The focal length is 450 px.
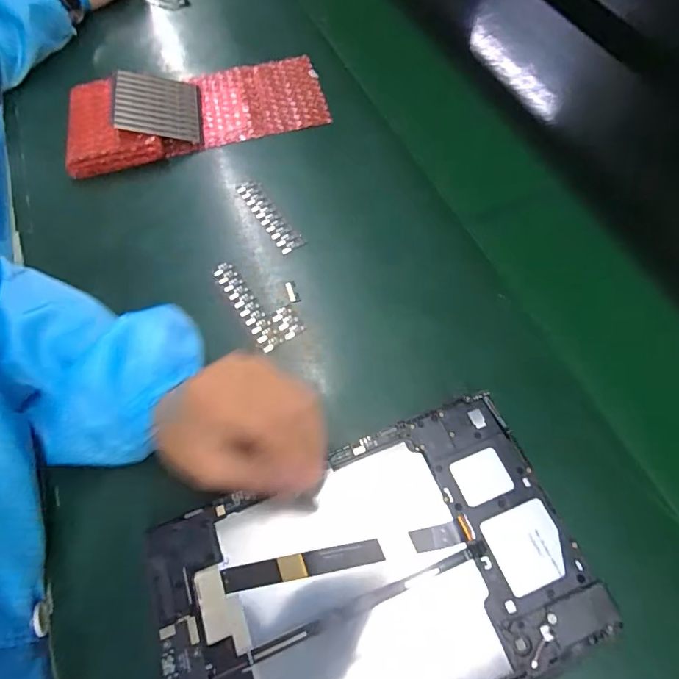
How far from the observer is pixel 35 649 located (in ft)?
0.89

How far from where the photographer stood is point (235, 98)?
1.615 feet

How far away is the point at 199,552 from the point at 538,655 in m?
0.20

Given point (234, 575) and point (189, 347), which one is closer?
point (234, 575)

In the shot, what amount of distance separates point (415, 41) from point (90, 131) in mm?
389

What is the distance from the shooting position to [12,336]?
0.992 feet

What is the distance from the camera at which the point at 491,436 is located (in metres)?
0.29

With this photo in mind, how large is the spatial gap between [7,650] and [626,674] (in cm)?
34.3

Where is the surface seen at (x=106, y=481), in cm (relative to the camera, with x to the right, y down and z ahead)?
(-18.1, 11.1, 35.2)

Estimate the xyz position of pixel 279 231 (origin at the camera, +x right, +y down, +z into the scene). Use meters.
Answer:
(-0.054, -0.098, 0.410)

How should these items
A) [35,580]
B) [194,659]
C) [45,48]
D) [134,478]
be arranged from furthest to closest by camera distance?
[45,48], [134,478], [35,580], [194,659]

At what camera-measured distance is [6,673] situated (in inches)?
9.35

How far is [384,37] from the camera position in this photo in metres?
0.54

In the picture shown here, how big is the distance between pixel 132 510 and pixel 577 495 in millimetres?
330

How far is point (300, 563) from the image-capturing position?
0.880 ft

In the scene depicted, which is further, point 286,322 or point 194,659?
point 286,322

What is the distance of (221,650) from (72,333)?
0.716 ft

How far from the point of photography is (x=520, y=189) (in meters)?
0.42

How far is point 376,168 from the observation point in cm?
45.7

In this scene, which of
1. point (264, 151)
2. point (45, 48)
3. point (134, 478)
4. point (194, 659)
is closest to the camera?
point (194, 659)

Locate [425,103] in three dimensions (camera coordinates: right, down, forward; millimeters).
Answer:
(96, -262, 503)

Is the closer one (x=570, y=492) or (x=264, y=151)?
(x=570, y=492)
